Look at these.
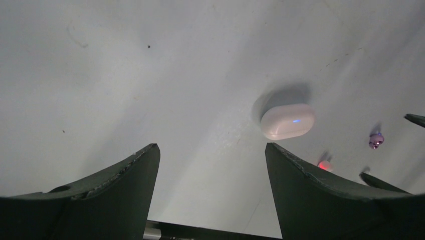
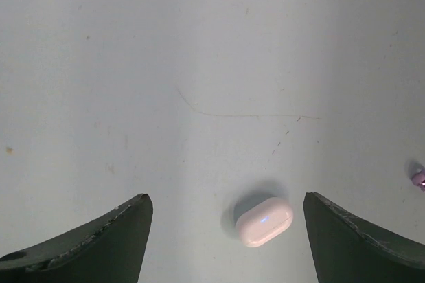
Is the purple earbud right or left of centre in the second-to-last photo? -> right
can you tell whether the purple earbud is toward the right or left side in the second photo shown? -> right
